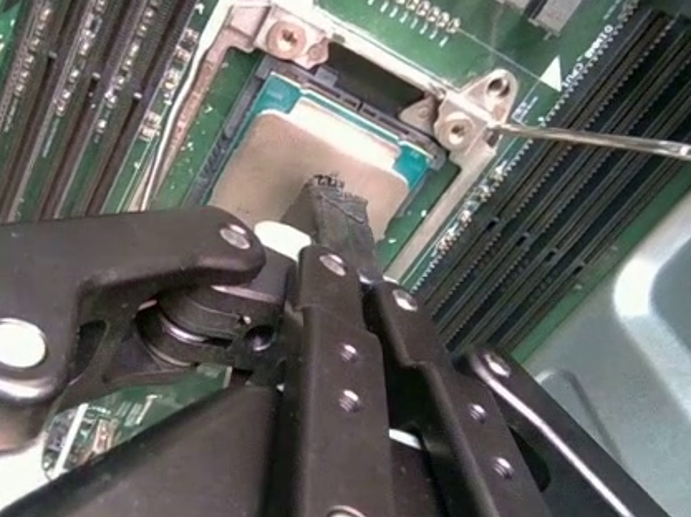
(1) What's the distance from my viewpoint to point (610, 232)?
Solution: 187 millimetres
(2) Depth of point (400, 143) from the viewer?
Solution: 161 millimetres
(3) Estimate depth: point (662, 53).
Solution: 160 millimetres
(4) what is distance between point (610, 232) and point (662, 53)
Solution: 49 millimetres
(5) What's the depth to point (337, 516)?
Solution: 66 millimetres
